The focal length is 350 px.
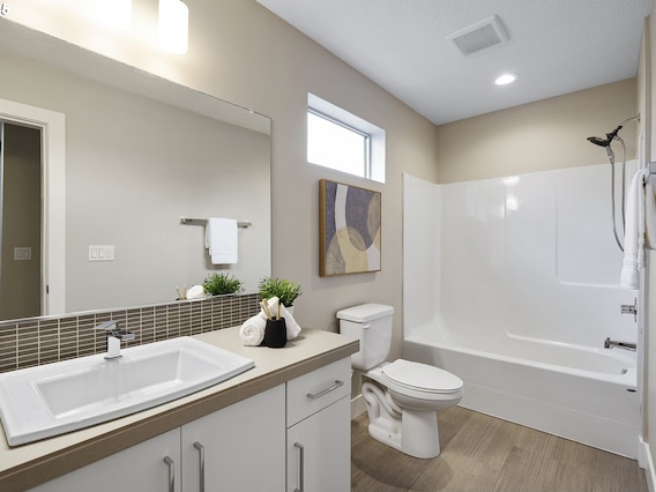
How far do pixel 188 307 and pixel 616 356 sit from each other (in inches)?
116

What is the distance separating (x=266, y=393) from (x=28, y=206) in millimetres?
989

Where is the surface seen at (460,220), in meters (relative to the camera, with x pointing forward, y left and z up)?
(3.43, -1.30, 0.25)

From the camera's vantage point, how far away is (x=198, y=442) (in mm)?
928

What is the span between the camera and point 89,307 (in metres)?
1.26

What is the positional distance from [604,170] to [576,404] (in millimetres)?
1770

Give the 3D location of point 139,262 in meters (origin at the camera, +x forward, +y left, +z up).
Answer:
(1.40, 0.76, -0.07)

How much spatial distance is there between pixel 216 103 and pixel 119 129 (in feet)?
1.54

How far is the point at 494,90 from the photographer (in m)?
2.83

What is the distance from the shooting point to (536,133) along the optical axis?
120 inches

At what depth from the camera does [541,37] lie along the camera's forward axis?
2.12 m

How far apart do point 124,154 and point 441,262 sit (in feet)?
9.78

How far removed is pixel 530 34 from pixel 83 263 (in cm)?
261

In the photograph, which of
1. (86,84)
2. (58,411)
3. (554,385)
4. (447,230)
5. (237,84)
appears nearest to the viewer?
(58,411)

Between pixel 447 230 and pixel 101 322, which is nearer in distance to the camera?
pixel 101 322

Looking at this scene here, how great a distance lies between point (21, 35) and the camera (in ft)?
3.71

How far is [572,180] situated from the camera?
286 centimetres

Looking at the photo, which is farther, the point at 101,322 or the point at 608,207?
the point at 608,207

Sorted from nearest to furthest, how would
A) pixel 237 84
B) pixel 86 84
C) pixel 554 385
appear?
pixel 86 84 → pixel 237 84 → pixel 554 385

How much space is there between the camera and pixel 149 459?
2.75 ft

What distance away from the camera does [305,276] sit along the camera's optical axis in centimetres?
212

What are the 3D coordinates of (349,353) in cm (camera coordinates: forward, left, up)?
(147, -9, -45)

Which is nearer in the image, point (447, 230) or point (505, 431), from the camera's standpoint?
point (505, 431)
